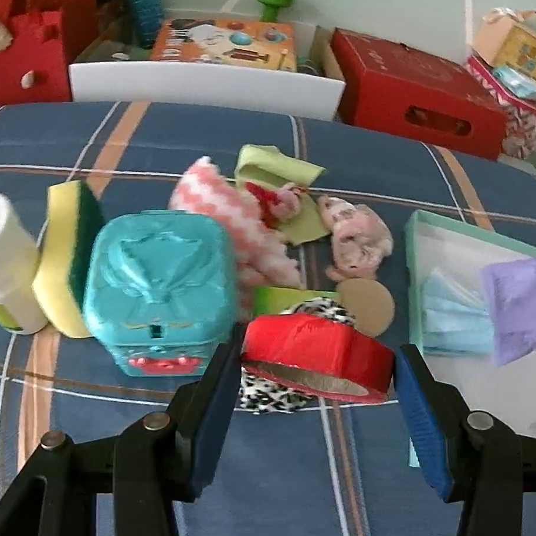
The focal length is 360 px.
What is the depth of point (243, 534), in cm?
16.9
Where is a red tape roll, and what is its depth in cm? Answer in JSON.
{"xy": [307, 353], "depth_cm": 10.6}
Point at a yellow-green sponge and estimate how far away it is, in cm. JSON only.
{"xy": [75, 219], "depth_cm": 19.4}
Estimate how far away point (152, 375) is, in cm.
21.3
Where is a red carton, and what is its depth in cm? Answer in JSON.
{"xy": [404, 91], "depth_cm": 54.5}
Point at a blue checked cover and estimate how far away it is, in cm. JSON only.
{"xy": [314, 518], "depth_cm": 18.6}
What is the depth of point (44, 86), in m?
0.38
